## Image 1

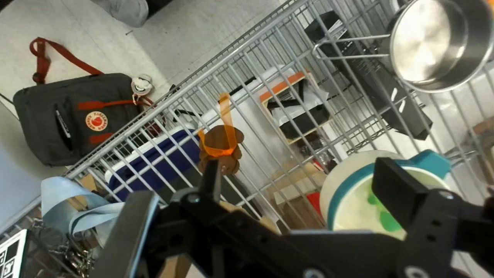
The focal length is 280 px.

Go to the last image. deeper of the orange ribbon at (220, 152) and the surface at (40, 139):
the surface at (40, 139)
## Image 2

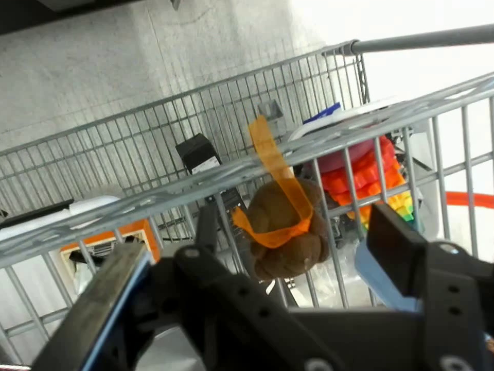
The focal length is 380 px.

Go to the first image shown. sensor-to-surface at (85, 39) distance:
90.2 cm
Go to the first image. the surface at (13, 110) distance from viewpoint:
96.3 cm
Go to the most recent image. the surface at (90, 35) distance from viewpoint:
81.7 cm
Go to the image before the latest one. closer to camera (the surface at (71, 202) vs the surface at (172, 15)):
the surface at (71, 202)
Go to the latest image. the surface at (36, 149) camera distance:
85.9 cm
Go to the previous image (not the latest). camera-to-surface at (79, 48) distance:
91.0 cm
